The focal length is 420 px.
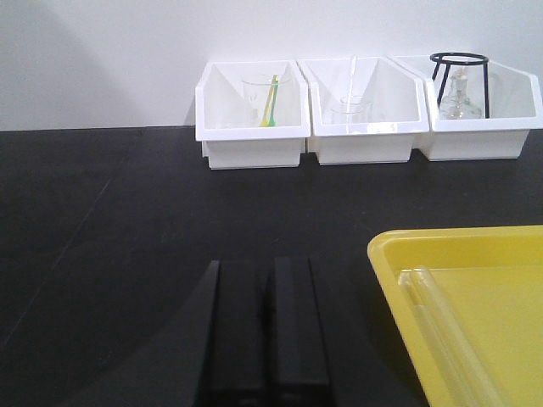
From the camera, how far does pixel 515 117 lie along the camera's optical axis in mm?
611

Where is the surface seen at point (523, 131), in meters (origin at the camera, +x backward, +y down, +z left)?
(-0.572, -0.074, -0.352)

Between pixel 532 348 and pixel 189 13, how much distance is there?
2.128ft

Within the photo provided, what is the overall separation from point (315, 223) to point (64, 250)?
0.266 metres

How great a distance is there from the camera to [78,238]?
0.453 metres

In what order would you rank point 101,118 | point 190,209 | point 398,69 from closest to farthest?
1. point 190,209
2. point 398,69
3. point 101,118

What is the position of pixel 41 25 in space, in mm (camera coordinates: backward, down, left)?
(-697, -264, 366)

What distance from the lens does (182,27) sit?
2.332ft

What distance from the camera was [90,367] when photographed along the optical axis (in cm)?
30.5

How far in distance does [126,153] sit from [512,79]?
1.947 ft

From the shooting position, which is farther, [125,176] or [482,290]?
[125,176]

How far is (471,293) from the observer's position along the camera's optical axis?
1.182 feet

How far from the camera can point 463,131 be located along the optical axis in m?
0.564

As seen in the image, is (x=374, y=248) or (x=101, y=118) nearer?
(x=374, y=248)

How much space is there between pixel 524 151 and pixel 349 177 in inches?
11.16

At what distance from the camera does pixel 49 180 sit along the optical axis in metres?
0.587

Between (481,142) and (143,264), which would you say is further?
(481,142)

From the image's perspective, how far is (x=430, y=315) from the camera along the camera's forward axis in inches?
13.42

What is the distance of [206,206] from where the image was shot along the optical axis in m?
0.508

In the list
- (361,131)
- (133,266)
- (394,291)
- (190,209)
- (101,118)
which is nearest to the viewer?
(394,291)

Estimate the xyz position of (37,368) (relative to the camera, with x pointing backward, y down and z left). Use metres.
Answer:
(-0.305, 0.133, 0.162)

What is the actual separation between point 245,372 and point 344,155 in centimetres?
53.9
